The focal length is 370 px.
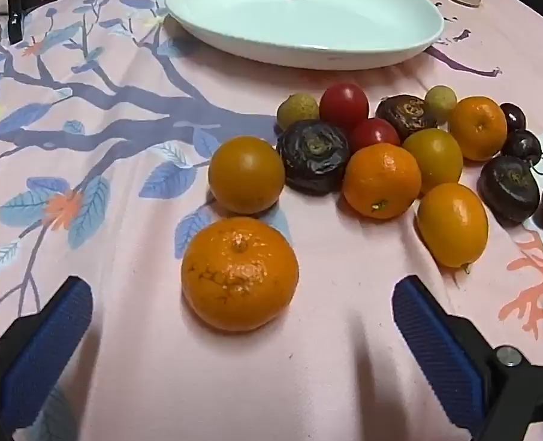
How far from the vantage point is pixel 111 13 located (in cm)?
31.4

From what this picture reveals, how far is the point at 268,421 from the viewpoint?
12.5 centimetres

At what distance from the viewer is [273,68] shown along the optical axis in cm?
25.7

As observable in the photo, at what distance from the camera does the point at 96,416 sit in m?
0.118

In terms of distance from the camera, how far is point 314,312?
0.503 ft

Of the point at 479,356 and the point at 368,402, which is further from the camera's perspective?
the point at 368,402

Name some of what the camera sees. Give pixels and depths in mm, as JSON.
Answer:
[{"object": "white dish", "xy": [361, 50], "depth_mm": 212}, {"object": "mandarin", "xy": [240, 273], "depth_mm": 127}, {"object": "desk", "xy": [133, 422], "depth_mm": 119}]

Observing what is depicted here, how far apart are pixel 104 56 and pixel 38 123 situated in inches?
3.51

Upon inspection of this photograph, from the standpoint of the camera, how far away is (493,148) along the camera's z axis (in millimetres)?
196

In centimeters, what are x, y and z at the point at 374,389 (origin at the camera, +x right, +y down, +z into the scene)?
(4.2, 6.8, 13.3)

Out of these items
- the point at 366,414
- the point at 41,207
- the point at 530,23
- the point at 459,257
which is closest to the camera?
the point at 366,414

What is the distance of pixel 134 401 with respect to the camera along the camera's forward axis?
0.407 feet

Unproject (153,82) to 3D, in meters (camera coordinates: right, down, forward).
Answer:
(-0.083, -0.096, 0.237)

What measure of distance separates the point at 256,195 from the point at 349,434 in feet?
0.360

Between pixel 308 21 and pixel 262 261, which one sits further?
pixel 308 21

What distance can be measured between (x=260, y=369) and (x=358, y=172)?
0.318 ft

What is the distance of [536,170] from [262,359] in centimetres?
22.4

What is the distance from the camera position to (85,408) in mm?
119
